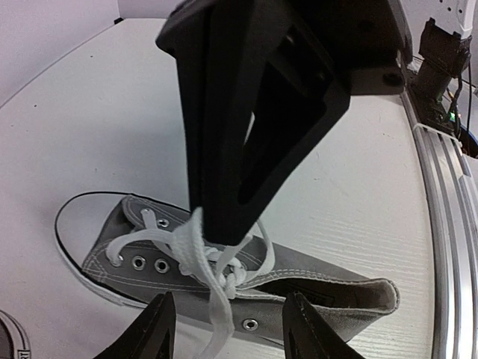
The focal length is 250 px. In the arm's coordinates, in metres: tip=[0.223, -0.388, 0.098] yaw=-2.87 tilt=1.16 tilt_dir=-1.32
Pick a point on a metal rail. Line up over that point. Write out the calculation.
Metal rail: pixel (441, 194)
Where the gripper would land: (229, 321)
Offset right in the image ≈ 0.254 m
Offset up in the image ≈ 0.115 m
Image right, in the arm's axes = (cos(yaw), sin(yaw)) = (cos(-2.87), sin(-2.87)) = (-0.963, -0.268)
Image up, in the arm's axes = (-sin(yaw), cos(yaw)) = (0.268, -0.963)
Move = offset right × image right + offset up × image up = 0.254 × (-0.963, -0.268) + 0.115 × (0.268, -0.963) = (-0.214, -0.179) m
New position = tip + move = (0.223, -0.388) + (-0.214, -0.179) = (0.009, -0.567) m
Distance to move = √((-0.214)² + (-0.179)²) = 0.279 m
Lined up before the move (within 0.02 m)? 0.279 ≥ 0.02, so no
